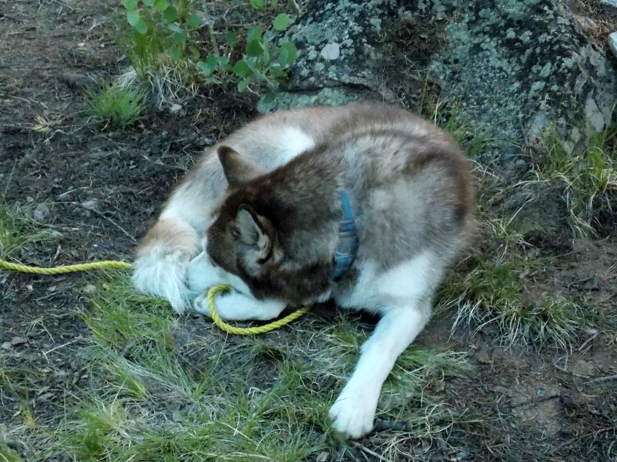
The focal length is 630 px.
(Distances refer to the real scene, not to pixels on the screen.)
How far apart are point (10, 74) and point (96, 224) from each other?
1918mm

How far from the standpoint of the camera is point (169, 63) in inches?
192

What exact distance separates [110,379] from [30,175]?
1886mm

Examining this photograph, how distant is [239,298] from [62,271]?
100 centimetres

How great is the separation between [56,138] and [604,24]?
4.12m

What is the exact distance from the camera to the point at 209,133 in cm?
468

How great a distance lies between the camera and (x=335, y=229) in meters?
2.90

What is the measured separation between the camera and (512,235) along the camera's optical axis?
3604 mm

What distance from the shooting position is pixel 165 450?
2.47 meters

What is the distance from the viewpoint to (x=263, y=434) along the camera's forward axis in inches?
102

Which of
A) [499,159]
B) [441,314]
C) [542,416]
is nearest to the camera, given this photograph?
[542,416]

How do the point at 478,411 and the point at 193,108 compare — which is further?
the point at 193,108

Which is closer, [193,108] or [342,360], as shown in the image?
[342,360]

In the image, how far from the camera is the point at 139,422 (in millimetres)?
2582

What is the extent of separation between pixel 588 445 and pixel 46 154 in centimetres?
367

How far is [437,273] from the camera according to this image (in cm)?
315

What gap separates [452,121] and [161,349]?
8.17 ft

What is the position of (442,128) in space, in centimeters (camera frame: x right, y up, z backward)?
(92, 70, -428)

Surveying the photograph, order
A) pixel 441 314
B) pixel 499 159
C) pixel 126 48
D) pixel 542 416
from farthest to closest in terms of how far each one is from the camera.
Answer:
pixel 126 48 → pixel 499 159 → pixel 441 314 → pixel 542 416

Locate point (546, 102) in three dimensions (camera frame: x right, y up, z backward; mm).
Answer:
(1559, 846, -4109)

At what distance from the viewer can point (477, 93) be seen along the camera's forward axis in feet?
14.4

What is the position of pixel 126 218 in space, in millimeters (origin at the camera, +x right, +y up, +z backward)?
(-1132, 76, -3904)

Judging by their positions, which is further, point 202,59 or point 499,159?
point 202,59
